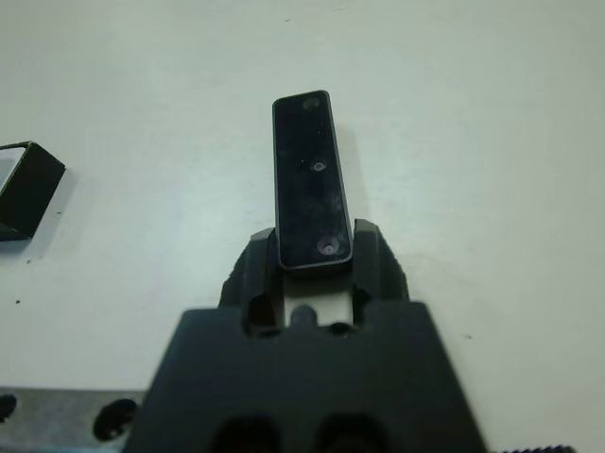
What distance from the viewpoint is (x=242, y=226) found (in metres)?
0.13

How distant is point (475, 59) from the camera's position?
0.15 m

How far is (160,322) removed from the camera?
0.367ft

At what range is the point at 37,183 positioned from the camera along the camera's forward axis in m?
0.14

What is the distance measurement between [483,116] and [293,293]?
124 mm

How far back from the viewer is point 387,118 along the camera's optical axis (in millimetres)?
143

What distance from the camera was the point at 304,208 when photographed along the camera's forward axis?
105mm

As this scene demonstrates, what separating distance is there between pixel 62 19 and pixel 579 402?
1.547ft

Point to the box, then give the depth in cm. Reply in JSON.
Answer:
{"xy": [24, 189], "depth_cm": 13.9}

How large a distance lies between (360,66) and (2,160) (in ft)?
0.67

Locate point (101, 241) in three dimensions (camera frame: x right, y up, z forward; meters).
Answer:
(-0.101, 0.001, 0.134)

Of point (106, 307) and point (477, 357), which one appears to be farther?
point (106, 307)

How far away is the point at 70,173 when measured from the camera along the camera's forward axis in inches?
6.31

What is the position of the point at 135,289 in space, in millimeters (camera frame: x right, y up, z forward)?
(-76, -20, 120)

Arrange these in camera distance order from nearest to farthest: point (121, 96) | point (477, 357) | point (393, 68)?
point (477, 357) → point (393, 68) → point (121, 96)

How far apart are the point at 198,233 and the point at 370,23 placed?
17.4 cm

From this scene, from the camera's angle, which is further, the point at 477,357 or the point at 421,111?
the point at 421,111

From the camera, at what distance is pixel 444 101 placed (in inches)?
5.63
